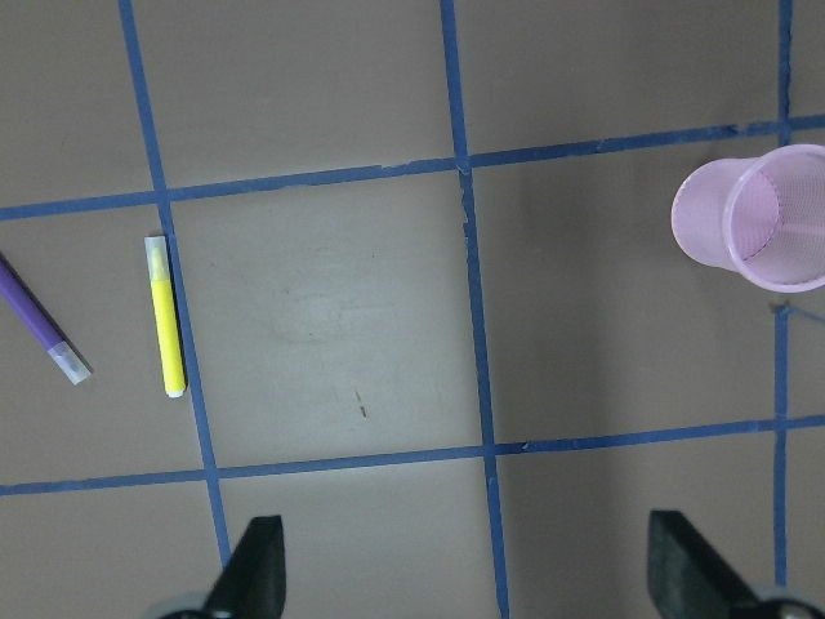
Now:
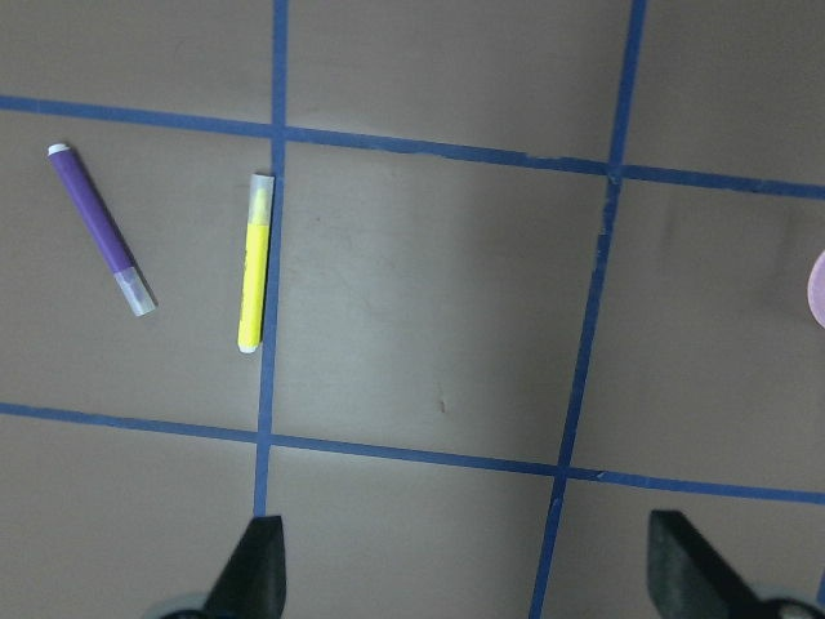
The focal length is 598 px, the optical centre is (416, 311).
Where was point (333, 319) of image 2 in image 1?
[246, 350]
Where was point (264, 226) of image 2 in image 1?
[165, 281]
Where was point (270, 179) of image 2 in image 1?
[161, 239]
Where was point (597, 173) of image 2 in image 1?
[448, 168]
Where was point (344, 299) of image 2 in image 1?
[252, 331]
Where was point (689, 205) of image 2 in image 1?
[538, 179]
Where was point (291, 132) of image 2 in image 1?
[173, 193]
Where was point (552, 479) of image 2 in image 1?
[482, 459]
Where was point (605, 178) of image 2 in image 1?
[456, 171]
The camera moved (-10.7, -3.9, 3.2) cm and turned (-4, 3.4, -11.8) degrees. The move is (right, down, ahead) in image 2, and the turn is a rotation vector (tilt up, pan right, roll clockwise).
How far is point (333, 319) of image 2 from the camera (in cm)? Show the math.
In image 1: (246, 350)
Lens distortion: small
With the camera's turn undone = (246, 350) rotated by (4, -3.4, 11.8) degrees = (207, 269)
Disparity in x = 207 - 333 = -126 px
Pixels from centre = 207 - 416 = -209 px
Depth = (focal length × move right - pixels from centre × move ahead) / disparity = (598 × (-10.7) - (-209) × 3.2) / (-126) = (-6398.6 - (-668.8)) / (-126) = -5729.8 / (-126) = 45.5 cm
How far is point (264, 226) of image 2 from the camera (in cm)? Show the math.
In image 1: (165, 281)
Lens distortion: small
With the camera's turn undone = (165, 281) rotated by (4, -3.4, 11.8) degrees = (136, 181)
Disparity in x = 136 - 264 = -128 px
Pixels from centre = 136 - 416 = -280 px
Depth = (focal length × move right - pixels from centre × move ahead) / disparity = (598 × (-10.7) - (-280) × 3.2) / (-128) = (-6398.6 - (-896)) / (-128) = -5502.6 / (-128) = 43.0 cm
